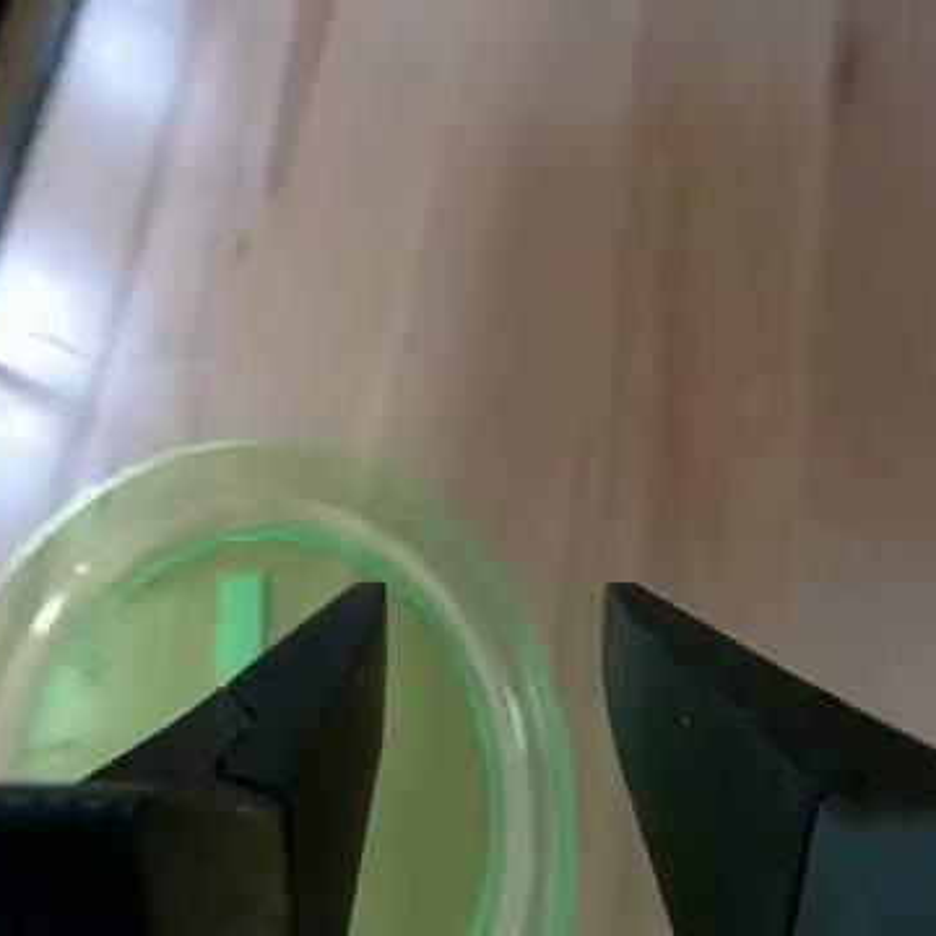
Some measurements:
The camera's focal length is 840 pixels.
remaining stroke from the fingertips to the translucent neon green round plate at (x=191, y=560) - 10 centimetres.
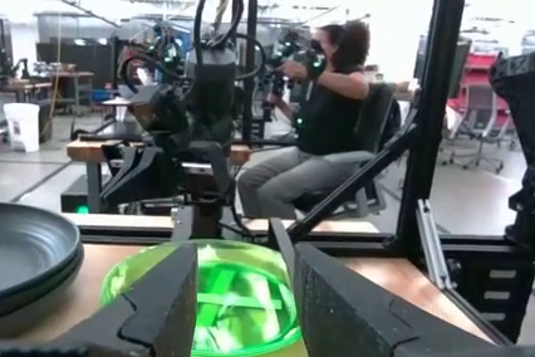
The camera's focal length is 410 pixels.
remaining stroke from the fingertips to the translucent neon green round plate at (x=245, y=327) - 13 centimetres.
